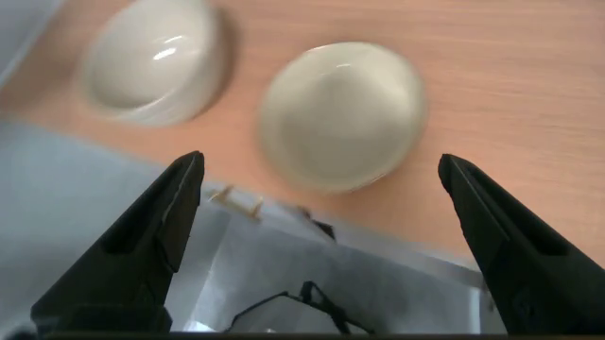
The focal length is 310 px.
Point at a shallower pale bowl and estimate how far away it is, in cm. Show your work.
Location: (341, 112)
Opposite edges: (257, 132), (425, 102)
Size in the image = sqrt((425 - 257)^2 + (132 - 102)^2) = 171 px
True size ≈ 16.6 cm
Distance from the camera = focal length * true size / size in the image = 310 * 16.6 / 171 = 30.1 cm
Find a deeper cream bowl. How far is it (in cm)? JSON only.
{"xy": [151, 61], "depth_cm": 38.0}
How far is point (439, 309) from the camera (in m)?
0.842
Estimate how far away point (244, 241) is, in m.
1.118
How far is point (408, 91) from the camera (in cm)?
29.0
